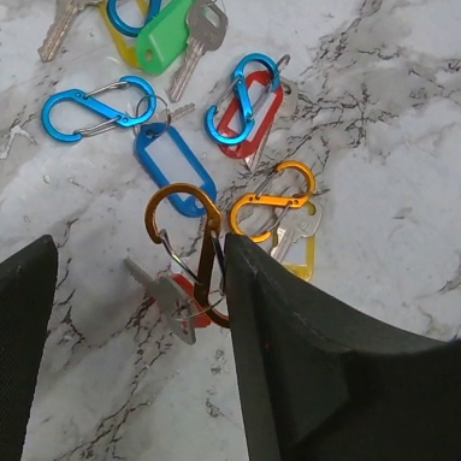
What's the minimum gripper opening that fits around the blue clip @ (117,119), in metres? To grasp the blue clip @ (117,119), the gripper must open about 0.019 metres.
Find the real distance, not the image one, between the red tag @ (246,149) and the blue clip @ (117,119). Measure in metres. The actual distance between the red tag @ (246,149) and the blue clip @ (117,119) is close to 0.065 metres.
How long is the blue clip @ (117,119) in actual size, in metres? The real-world length of the blue clip @ (117,119) comes to approximately 0.051 metres.
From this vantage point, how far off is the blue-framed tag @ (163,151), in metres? Seen from the camera, the blue-framed tag @ (163,151) lies at a depth of 0.215 metres.
